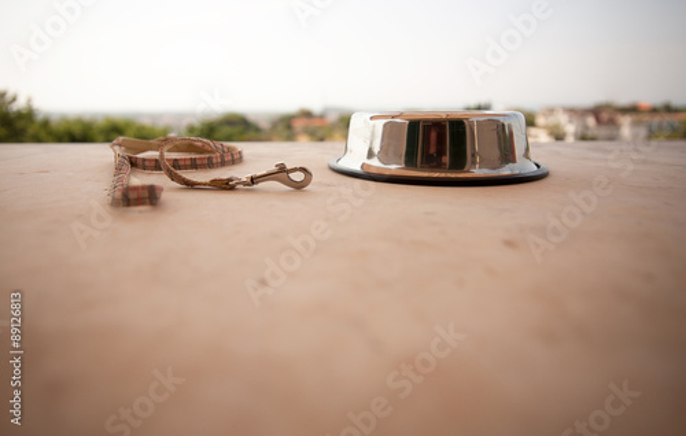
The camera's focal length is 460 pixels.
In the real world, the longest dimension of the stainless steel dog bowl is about 19.8 cm.
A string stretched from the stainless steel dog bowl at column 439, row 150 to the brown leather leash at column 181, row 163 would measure 29.1 cm.
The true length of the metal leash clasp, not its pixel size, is 7.3 cm.
